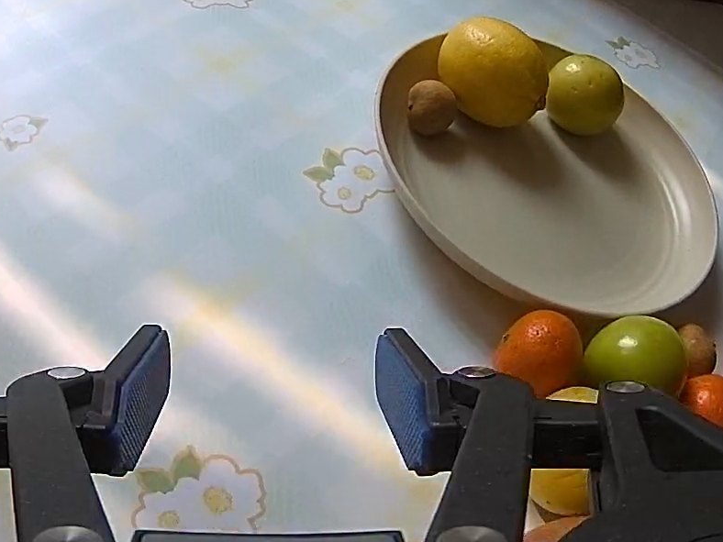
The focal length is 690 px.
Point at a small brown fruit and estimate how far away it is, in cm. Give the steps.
Location: (432, 107)
Endpoints: (424, 79), (438, 135)
Size in the image = sqrt((438 - 424)^2 + (135 - 79)^2) = 58 px
Real size ≈ 2.9 cm
Distance from the camera = focal length * real size / size in the image = 690 * 2.9 / 58 = 34.5 cm
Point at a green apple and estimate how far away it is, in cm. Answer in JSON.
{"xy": [635, 353], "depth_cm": 23.3}
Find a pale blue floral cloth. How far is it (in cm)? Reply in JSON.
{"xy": [8, 128], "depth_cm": 31.7}
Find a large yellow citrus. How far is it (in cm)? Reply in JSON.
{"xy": [492, 69], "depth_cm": 32.9}
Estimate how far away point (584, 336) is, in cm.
26.7
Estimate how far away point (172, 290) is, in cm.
27.2
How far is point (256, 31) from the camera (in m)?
0.399
